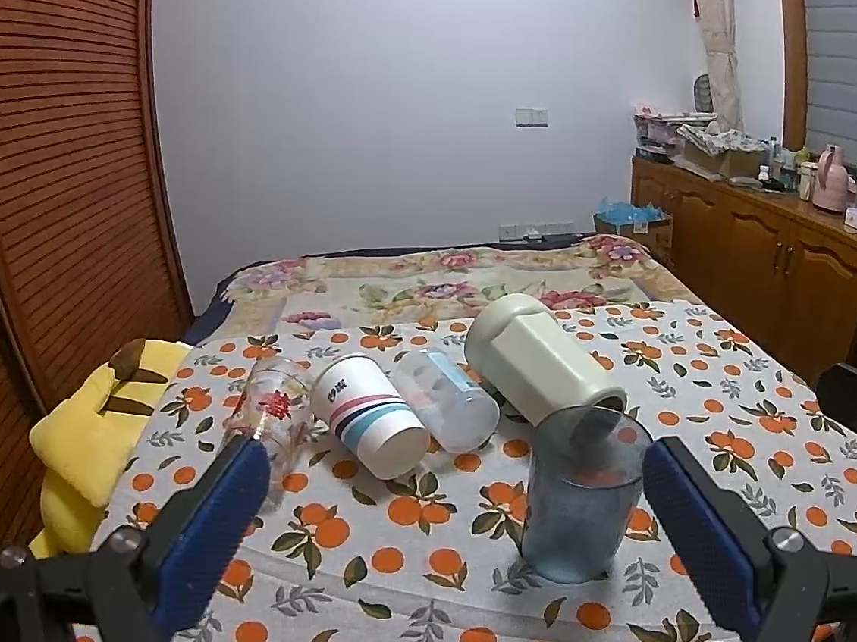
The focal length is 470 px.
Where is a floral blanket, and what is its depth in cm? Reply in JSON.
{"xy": [431, 278], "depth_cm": 140.5}
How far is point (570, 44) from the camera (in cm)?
206.6
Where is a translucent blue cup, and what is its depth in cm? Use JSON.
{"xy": [578, 499], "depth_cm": 21.0}
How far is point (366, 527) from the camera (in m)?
0.294
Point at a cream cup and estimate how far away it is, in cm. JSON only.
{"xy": [537, 365], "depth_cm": 35.8}
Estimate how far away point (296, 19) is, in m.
1.796
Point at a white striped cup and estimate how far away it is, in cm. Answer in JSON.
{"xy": [370, 416], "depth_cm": 32.4}
